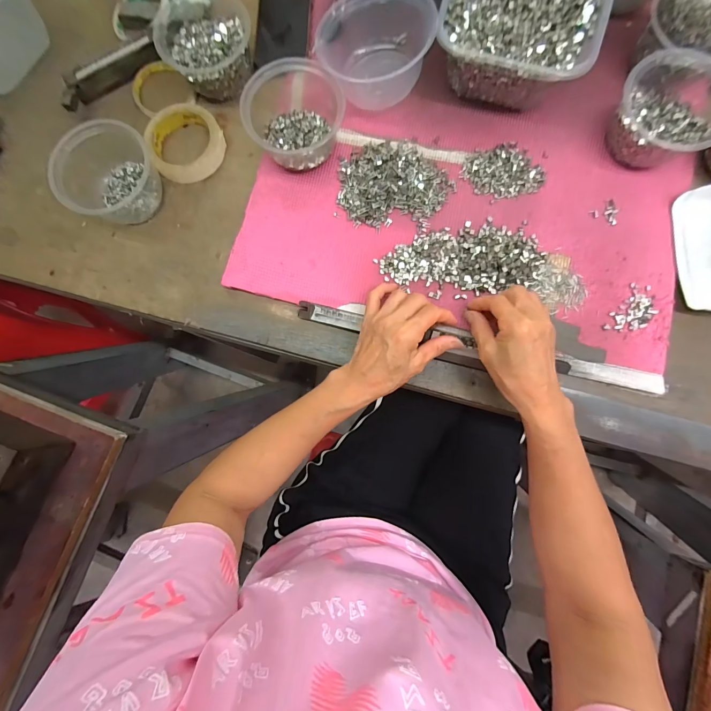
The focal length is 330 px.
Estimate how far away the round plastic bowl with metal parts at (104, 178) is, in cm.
40.7
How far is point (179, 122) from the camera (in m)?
0.42
